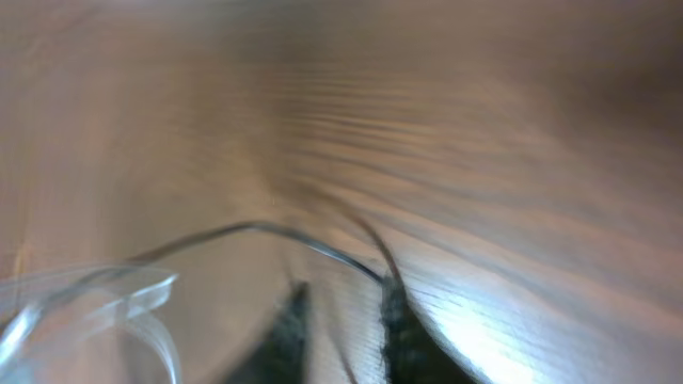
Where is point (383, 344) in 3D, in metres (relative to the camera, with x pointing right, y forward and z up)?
(0.029, 0.222, -0.099)

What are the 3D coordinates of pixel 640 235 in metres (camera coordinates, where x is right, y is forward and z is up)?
(0.131, 0.148, -0.019)

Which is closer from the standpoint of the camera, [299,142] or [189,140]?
[299,142]

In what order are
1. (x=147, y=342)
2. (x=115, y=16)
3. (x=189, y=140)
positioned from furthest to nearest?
1. (x=115, y=16)
2. (x=147, y=342)
3. (x=189, y=140)

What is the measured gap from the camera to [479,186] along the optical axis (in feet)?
0.62

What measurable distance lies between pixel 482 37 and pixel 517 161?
7.0cm

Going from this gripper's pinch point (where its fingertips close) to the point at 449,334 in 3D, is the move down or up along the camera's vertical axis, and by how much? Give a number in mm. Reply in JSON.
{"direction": "down", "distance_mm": 47}

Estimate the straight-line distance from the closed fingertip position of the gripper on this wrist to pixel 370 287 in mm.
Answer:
138

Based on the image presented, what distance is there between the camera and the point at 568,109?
0.16 metres

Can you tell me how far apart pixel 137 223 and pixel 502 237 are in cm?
41.3

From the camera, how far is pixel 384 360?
0.726 feet

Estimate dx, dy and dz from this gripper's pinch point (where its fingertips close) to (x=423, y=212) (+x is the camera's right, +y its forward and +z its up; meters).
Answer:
(0.051, 0.112, 0.021)

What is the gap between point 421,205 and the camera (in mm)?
208

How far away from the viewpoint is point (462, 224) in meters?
0.19

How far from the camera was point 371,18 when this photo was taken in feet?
0.75

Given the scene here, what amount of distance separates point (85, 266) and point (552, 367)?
0.61 meters

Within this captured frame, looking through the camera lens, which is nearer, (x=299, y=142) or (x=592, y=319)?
(x=592, y=319)

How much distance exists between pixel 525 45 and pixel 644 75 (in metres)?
0.05

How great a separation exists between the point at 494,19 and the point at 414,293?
0.527ft

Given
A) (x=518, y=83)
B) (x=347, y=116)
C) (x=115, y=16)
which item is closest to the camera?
(x=518, y=83)

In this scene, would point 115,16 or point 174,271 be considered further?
point 115,16

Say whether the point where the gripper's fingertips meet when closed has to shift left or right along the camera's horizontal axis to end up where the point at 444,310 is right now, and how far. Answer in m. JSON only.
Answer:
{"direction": "right", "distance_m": 0.061}

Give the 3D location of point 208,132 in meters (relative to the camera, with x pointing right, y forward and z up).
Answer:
(-0.126, 0.335, 0.056)

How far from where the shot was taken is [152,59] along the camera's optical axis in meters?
0.40

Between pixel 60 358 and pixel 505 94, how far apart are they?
78.1cm

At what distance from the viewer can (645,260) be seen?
0.15m

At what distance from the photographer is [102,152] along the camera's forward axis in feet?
1.60
